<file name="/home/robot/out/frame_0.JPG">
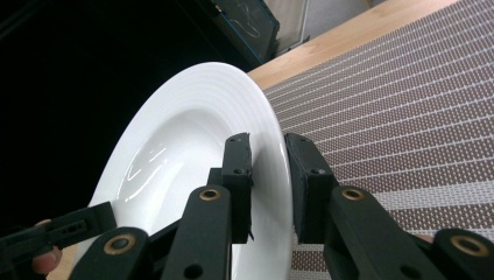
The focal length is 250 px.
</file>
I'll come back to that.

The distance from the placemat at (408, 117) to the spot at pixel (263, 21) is 71.5 in.
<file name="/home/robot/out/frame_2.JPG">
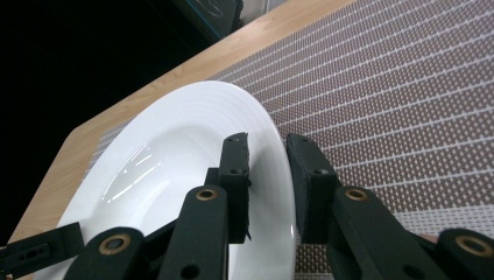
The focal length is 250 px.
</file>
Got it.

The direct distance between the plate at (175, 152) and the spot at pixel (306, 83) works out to 4.2 in.
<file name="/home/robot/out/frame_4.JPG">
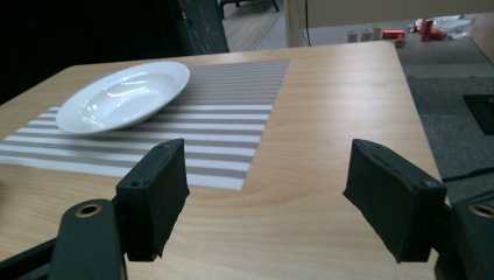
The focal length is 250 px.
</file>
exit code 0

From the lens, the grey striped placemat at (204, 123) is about 13.8 in away.
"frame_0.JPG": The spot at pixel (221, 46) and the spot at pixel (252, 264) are 53.7 in apart.
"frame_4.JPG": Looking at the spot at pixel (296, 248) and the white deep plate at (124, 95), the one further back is the white deep plate at (124, 95).
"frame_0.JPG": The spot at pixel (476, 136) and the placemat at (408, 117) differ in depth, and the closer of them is the spot at pixel (476, 136).
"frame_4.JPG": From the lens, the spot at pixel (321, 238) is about 7.7 in away.
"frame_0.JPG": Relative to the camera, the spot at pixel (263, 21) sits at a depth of 70.4 in.
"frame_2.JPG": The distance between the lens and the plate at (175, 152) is 7.5 in.
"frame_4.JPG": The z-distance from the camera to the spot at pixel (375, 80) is 13.8 in.
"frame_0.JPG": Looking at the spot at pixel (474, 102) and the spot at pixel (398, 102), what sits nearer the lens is the spot at pixel (474, 102).
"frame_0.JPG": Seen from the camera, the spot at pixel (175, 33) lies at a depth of 49.2 in.
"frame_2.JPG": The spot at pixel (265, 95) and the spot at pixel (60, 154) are 17.6 in apart.
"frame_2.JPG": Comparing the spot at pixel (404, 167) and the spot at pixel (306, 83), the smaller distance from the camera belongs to the spot at pixel (404, 167).
